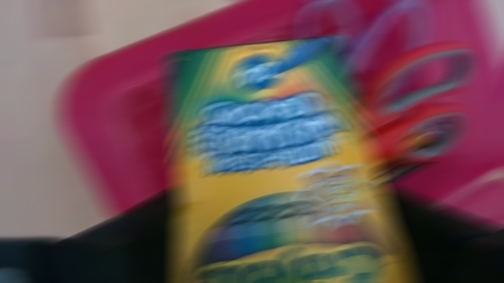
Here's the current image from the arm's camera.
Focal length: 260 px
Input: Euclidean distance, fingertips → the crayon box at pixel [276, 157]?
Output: 0.026 metres in a straight line.
